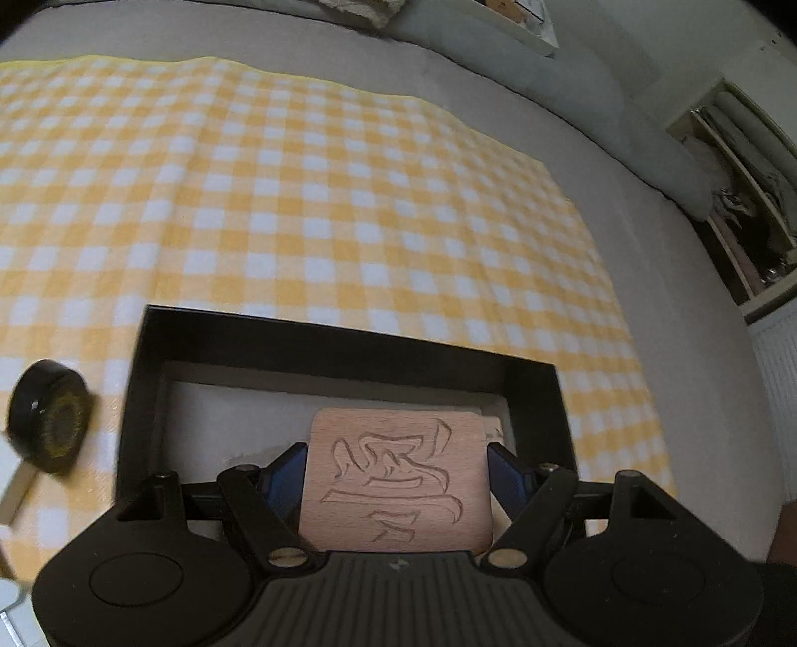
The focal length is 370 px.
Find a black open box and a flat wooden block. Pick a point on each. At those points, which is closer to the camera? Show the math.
Black open box: at (348, 343), depth: about 15.5 cm
Flat wooden block: at (397, 478), depth: about 13.2 cm
Depths: 13.2 < 15.5
Answer: flat wooden block
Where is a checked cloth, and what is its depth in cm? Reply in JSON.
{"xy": [298, 198], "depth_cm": 25.6}
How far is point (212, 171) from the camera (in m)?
0.231
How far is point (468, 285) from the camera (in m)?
0.291
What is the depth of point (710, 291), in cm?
74.4
